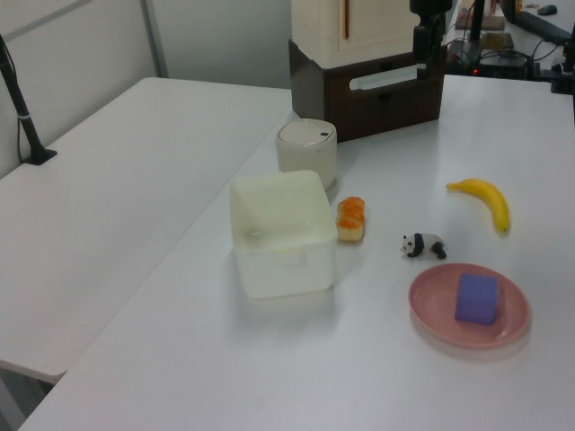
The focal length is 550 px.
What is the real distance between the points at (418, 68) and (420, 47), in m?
0.049
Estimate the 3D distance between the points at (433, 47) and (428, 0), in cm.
8.1
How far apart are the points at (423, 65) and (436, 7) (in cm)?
10.0
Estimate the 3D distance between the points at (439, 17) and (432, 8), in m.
0.068
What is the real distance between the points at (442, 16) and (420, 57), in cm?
12.7
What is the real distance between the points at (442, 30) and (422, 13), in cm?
8.1
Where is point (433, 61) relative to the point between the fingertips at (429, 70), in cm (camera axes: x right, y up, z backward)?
1.7, 2.6, -3.0
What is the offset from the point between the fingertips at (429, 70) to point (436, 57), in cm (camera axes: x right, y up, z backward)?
2.0, 3.1, -2.4
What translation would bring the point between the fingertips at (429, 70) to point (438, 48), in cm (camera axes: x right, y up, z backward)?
2.2, 4.6, -1.0
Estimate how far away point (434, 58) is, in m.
1.078
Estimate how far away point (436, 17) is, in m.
0.984
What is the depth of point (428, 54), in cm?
97.2
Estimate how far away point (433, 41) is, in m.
0.980
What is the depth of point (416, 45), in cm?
96.1
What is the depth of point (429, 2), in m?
0.943
